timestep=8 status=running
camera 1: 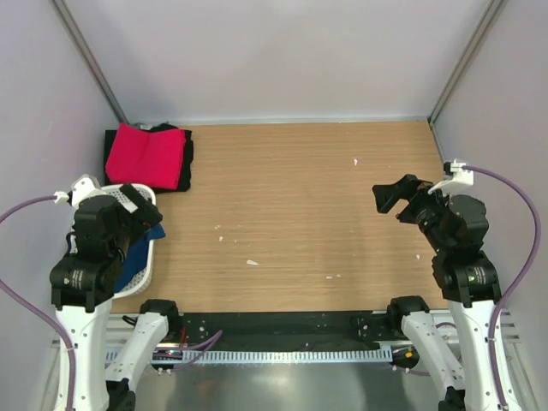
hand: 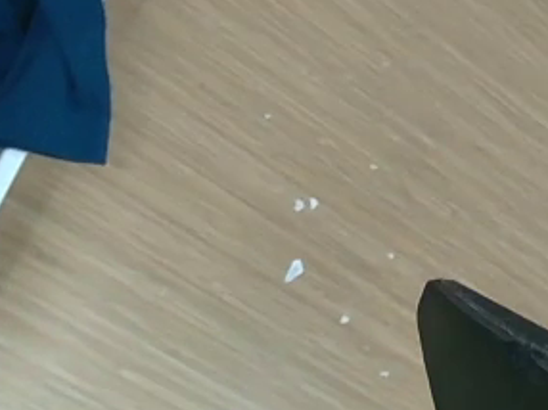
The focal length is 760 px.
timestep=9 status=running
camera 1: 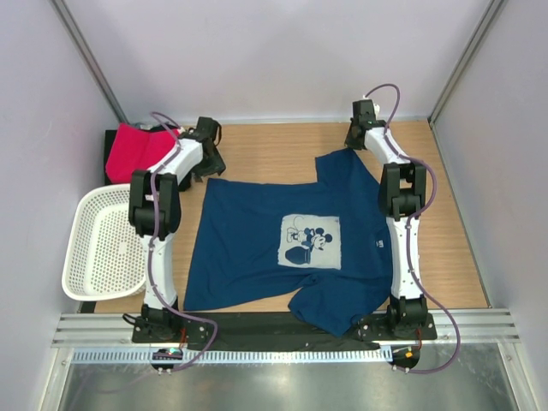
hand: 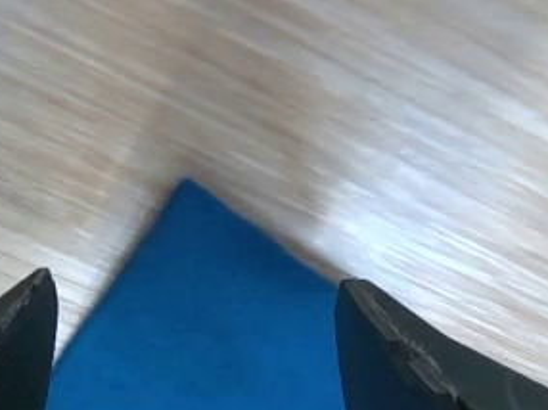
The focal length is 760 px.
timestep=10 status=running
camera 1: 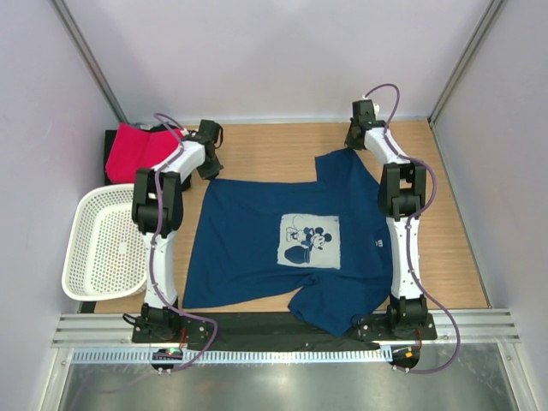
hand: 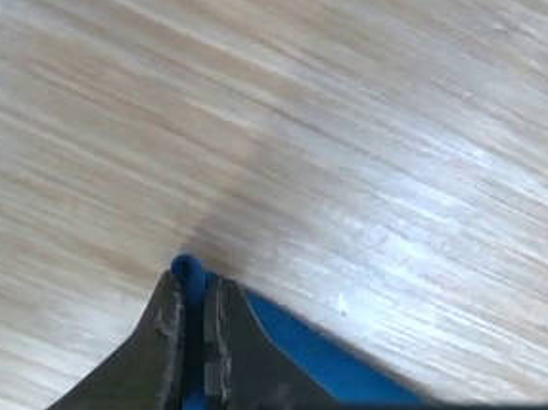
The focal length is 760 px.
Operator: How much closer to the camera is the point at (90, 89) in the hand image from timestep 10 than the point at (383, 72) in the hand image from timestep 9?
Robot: 0.022m
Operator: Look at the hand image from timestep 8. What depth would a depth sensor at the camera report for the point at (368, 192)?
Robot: 0.501m
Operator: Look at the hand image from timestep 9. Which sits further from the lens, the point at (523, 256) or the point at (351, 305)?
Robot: the point at (523, 256)
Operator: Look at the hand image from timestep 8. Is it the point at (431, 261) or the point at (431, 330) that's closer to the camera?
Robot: the point at (431, 330)
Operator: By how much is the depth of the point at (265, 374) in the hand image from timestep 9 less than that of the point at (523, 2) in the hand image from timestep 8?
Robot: 0.384m
